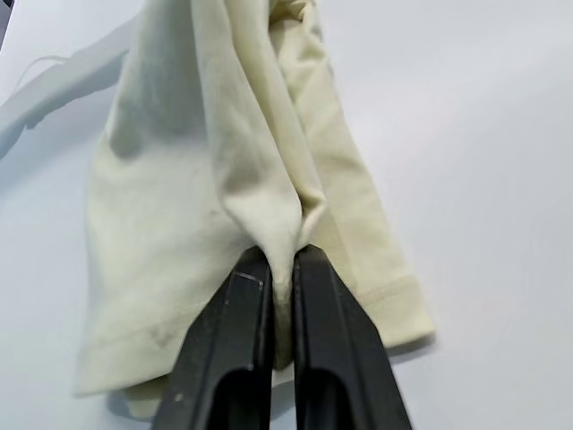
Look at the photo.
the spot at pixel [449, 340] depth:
9.9 cm
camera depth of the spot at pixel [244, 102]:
8.8 cm
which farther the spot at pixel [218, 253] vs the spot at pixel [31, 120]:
the spot at pixel [31, 120]
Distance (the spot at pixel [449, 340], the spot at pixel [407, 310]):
1.7 cm
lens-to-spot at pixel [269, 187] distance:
9.2 cm
